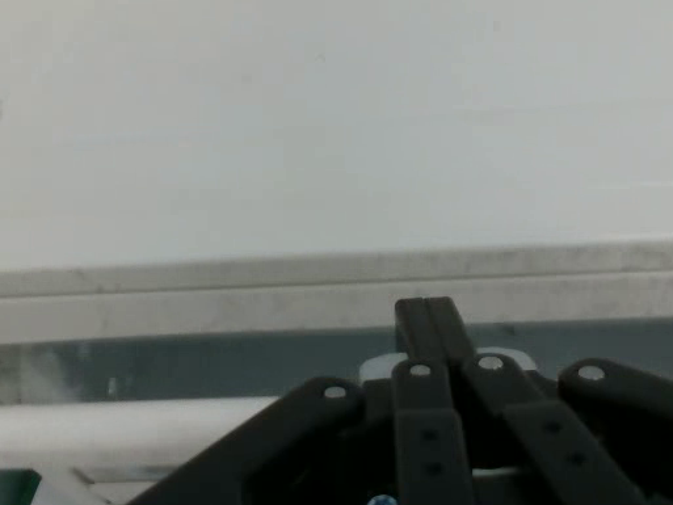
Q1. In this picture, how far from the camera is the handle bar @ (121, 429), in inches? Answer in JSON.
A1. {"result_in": 9.2}

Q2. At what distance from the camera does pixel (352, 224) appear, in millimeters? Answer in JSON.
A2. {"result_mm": 243}

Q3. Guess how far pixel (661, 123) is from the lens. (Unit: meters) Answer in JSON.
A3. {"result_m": 0.253}

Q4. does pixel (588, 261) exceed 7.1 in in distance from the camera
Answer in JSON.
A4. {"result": true}

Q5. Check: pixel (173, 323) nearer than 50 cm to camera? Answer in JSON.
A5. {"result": true}

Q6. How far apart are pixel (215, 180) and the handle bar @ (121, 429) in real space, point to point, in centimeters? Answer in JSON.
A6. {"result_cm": 8.3}

